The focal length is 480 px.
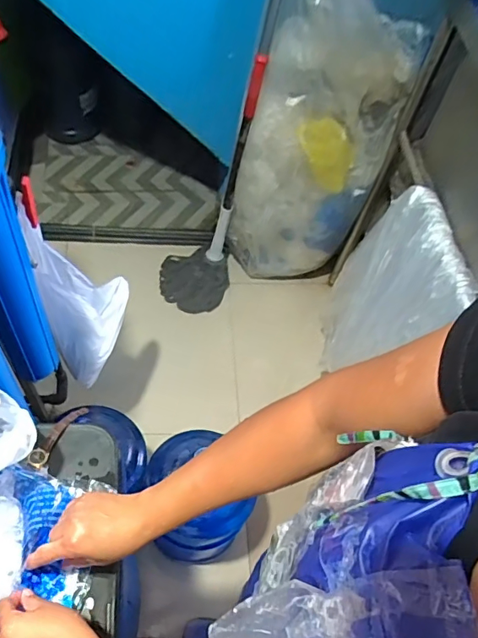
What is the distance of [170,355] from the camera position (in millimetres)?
1777

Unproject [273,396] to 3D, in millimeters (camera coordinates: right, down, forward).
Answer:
(100, 280, 1617)

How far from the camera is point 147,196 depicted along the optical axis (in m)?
2.076

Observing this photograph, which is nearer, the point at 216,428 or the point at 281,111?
the point at 281,111

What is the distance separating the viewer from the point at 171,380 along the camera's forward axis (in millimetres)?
1812

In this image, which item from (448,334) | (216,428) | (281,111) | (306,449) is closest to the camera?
(448,334)

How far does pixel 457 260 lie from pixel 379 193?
510 millimetres

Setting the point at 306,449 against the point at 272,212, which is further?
the point at 272,212

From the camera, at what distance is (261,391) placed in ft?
5.303

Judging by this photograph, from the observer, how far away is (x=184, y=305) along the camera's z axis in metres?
1.770

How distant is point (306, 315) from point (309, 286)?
0.102 m

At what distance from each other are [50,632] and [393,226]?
1.294 m

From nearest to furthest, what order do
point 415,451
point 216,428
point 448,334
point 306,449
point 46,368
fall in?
point 415,451, point 448,334, point 306,449, point 46,368, point 216,428

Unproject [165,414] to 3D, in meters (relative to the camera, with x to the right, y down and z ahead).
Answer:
(-0.294, 0.390, 1.835)

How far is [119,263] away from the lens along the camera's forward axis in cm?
191.1

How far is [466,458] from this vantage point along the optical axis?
25.7cm

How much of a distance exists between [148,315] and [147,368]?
0.185m

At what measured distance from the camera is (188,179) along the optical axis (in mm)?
2123

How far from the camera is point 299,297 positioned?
75.83 inches

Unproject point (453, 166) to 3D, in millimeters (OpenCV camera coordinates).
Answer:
(430, -280, 1226)

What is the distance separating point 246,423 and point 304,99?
1183 mm

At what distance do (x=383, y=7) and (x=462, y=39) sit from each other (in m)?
0.214

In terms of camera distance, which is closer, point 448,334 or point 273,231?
point 448,334
